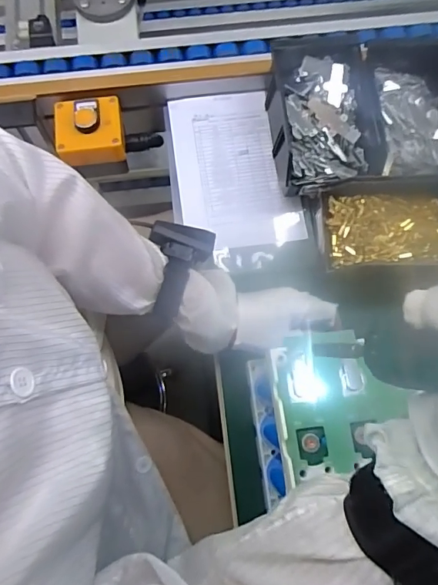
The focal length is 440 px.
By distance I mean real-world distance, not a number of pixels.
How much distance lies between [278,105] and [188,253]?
243 millimetres

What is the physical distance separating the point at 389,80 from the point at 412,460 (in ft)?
1.569

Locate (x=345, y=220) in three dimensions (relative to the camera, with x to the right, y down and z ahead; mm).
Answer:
(143, -83, 509)

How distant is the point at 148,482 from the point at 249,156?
0.412m

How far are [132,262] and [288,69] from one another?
31.7cm

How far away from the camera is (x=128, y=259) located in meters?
0.425

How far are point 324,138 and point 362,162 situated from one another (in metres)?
0.052

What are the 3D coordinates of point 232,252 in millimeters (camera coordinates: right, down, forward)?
(16, -50, 543)

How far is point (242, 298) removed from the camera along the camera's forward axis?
0.471m

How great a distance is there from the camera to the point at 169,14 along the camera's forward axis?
0.997m

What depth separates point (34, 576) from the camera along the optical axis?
10.04 inches

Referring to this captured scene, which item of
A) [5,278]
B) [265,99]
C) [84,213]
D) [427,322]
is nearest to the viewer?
[427,322]

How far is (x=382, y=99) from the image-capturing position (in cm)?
53.9

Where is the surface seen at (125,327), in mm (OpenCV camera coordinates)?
(-135, 51, 637)

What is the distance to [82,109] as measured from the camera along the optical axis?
51.3 centimetres

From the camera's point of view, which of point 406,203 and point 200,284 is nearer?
point 200,284

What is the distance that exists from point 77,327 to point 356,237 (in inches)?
12.74

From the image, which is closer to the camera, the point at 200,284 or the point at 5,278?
the point at 5,278

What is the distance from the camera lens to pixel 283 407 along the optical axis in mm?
353

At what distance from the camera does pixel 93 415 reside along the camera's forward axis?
1.123ft

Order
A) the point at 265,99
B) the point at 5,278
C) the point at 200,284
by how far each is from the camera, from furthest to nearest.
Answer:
the point at 265,99 → the point at 200,284 → the point at 5,278

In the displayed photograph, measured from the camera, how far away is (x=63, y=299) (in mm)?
340

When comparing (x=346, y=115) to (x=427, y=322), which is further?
(x=346, y=115)
